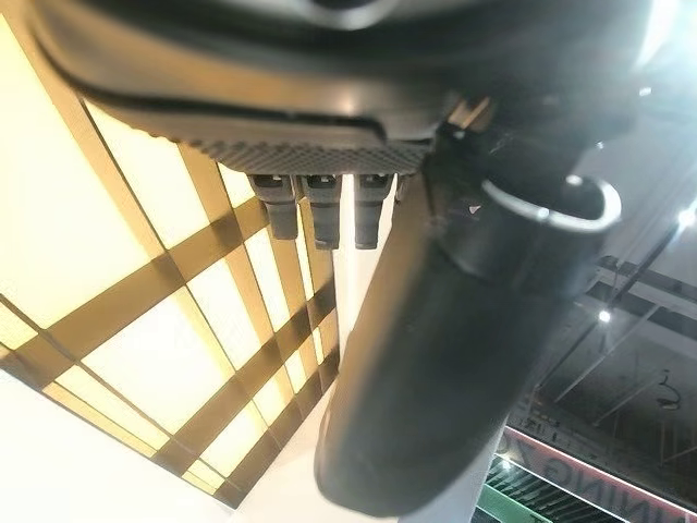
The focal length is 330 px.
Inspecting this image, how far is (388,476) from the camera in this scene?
0.256 feet

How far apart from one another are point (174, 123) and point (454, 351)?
6.4 centimetres

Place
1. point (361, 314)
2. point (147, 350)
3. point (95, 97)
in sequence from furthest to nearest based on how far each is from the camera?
point (147, 350), point (361, 314), point (95, 97)

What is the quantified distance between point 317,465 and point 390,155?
3.24 inches

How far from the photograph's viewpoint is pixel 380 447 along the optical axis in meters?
0.08

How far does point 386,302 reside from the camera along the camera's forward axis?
0.07m

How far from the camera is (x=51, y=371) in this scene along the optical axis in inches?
24.71

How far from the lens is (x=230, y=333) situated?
1028 millimetres

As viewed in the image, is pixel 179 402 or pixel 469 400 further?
pixel 179 402

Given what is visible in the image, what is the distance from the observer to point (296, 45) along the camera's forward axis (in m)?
0.04

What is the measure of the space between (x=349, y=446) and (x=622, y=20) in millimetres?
89

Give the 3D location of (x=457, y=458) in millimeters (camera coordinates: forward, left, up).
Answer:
(74, -21, -40)

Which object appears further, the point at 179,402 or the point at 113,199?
the point at 179,402

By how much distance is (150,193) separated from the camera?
64.9 centimetres

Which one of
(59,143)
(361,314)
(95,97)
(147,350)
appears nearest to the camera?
(95,97)

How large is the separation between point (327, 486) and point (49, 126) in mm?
641

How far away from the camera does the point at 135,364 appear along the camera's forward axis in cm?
79.4

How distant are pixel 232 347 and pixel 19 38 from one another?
0.84m

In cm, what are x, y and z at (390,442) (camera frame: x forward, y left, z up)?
(7.4, -0.6, -3.7)

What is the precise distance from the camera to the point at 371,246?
14.2 centimetres

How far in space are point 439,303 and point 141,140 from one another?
709 millimetres

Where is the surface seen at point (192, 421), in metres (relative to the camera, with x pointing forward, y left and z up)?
(1.065, 0.544, -0.463)

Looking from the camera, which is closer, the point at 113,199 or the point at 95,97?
the point at 95,97
